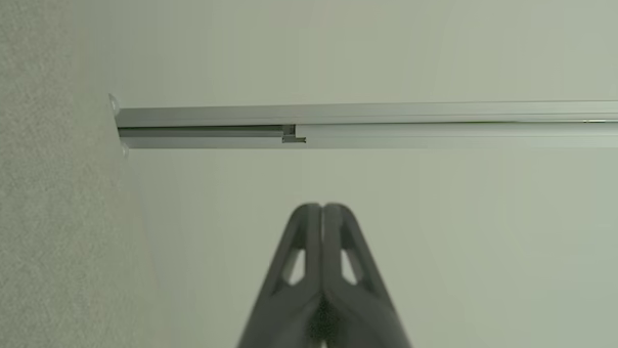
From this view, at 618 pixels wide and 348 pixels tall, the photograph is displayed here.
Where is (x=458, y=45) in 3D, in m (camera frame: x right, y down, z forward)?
(0.205, -0.177, 0.676)

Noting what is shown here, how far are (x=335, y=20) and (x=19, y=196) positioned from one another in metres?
0.494

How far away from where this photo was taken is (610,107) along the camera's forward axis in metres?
0.700

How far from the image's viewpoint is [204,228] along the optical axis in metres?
0.818

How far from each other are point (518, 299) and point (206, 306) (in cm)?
54.6

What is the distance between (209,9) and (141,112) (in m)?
0.183

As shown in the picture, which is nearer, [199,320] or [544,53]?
[544,53]

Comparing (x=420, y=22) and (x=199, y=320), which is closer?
(x=420, y=22)

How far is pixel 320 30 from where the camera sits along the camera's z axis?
67.4 cm

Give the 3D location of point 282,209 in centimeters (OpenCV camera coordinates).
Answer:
(-4.0, 5.4, 79.7)

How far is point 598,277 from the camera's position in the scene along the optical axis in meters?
0.831

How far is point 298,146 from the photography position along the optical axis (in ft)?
2.471

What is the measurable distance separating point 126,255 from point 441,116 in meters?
0.479

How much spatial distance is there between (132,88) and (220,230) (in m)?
0.257

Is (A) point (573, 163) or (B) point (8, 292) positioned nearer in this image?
(B) point (8, 292)

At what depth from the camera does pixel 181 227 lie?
2.689 ft

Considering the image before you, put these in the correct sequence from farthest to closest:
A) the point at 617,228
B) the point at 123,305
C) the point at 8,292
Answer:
1. the point at 617,228
2. the point at 123,305
3. the point at 8,292

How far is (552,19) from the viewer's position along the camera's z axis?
2.155 feet

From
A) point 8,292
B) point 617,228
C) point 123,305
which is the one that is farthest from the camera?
point 617,228

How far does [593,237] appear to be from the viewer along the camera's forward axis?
2.624 ft

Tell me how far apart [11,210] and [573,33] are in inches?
27.00

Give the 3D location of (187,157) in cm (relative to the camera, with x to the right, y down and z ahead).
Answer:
(-18.1, -2.7, 76.8)

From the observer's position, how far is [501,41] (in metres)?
0.673
